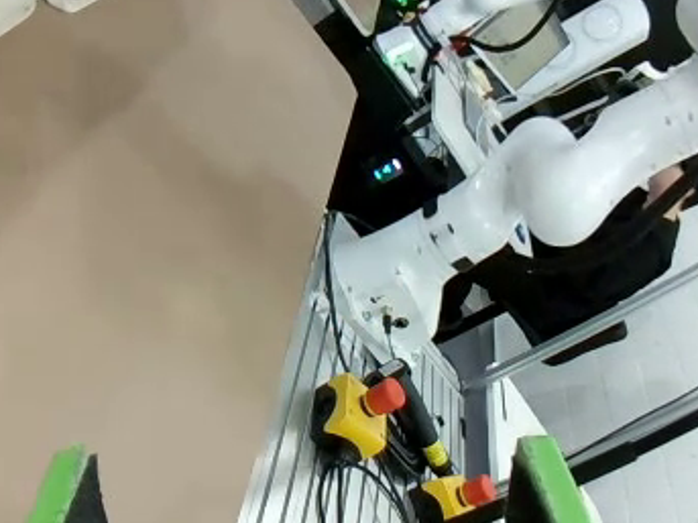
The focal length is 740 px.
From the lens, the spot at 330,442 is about 0.840 m away.
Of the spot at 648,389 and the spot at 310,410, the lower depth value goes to the spot at 310,410.
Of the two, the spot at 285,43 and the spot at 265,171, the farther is the spot at 285,43.
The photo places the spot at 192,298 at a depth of 0.516 m.
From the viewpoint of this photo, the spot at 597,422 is 2.661 m away.
